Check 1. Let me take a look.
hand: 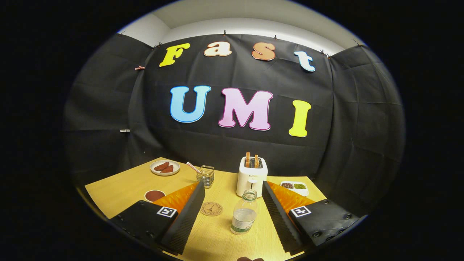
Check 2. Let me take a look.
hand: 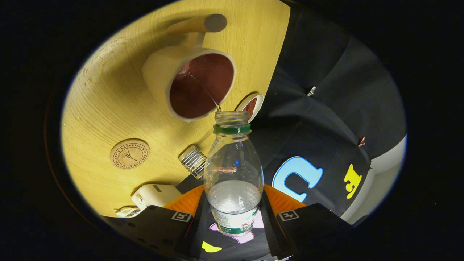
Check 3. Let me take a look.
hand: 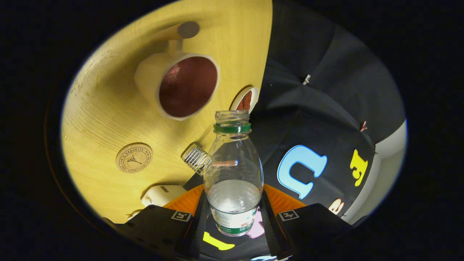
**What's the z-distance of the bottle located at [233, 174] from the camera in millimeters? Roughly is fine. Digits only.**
96

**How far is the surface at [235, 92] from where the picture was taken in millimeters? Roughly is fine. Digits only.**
424

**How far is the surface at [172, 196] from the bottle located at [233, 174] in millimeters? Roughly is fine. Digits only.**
292

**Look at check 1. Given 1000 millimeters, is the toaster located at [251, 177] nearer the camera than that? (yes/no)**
yes

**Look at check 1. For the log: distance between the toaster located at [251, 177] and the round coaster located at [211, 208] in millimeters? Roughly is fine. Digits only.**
214

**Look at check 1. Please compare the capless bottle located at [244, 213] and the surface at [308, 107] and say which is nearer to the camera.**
capless bottle located at [244, 213]

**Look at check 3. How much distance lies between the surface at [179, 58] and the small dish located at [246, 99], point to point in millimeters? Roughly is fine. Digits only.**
418

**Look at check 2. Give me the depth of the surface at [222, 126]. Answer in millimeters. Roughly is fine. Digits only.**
98

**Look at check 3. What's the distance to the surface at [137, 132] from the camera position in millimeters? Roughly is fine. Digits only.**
189

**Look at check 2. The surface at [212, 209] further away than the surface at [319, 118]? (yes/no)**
no

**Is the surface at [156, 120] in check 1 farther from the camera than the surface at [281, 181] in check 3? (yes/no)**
yes

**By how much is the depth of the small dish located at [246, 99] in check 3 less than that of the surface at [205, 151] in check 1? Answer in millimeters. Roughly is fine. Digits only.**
306

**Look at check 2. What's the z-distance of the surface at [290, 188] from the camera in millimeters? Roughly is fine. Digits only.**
515

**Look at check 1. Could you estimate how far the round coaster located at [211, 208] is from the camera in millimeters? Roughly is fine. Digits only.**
359

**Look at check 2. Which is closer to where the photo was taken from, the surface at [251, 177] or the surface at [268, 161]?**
surface at [251, 177]

